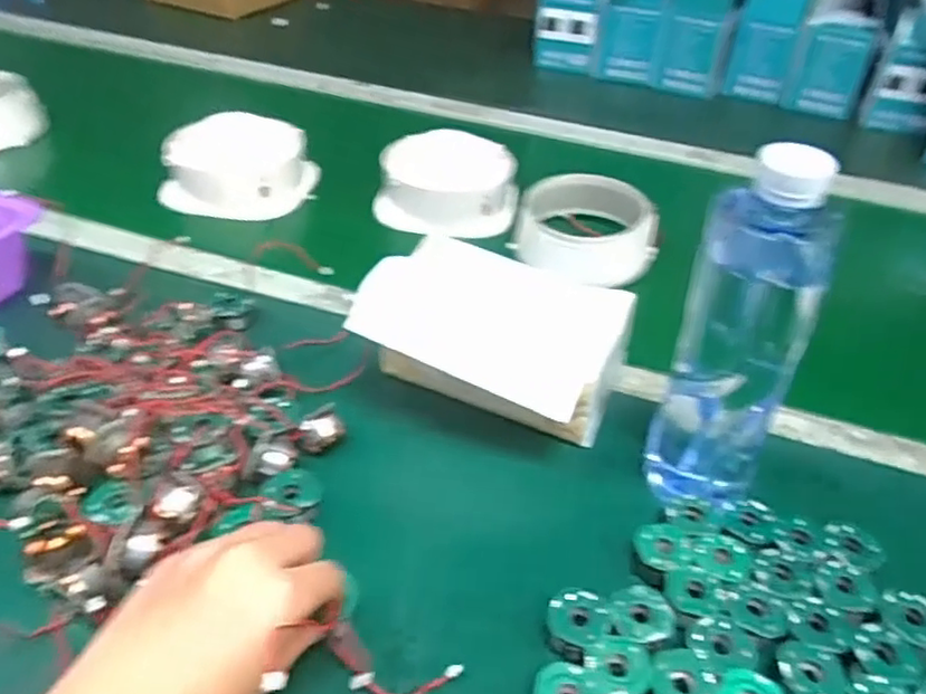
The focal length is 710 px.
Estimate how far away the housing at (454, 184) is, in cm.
72.0
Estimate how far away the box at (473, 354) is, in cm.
48.7
